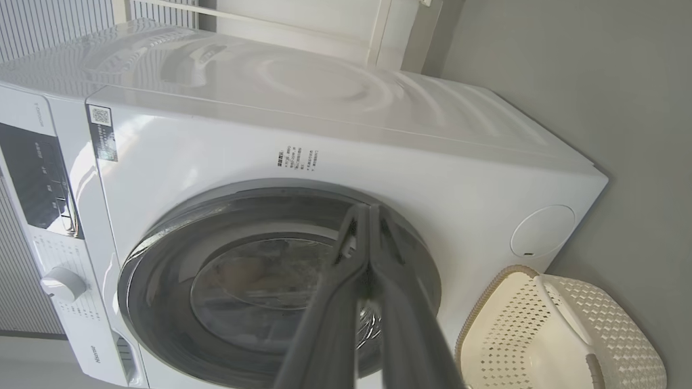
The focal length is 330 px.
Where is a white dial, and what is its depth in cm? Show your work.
Location: (63, 285)
Endpoints: (49, 272), (76, 298)
Apparent size = √((76 - 49)² + (298 - 272)²) = 37 px
Real size ≈ 5.1 cm
Depth = focal length × real size / apparent size = 330 × 5.1 / 37 = 45.5 cm
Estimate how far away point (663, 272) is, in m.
0.39
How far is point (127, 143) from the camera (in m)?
0.35
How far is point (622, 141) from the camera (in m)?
0.46
